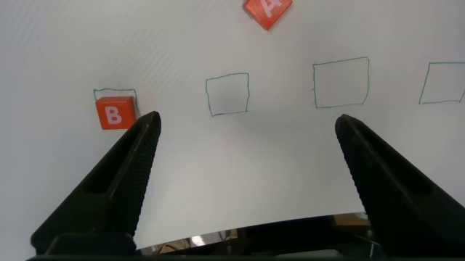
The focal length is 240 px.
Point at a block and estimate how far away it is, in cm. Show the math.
Location: (115, 107)
Endpoints: (98, 113), (134, 111)
Span in the image = √((134 - 98)² + (113 - 111)²) = 36 px
Real span ≈ 3.3 cm
Distance from the camera = focal length · real span / span in the image = 240 · 3.3 / 36 = 22.0 cm
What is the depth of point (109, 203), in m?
0.072
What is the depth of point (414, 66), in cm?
23.9
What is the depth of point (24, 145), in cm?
24.5
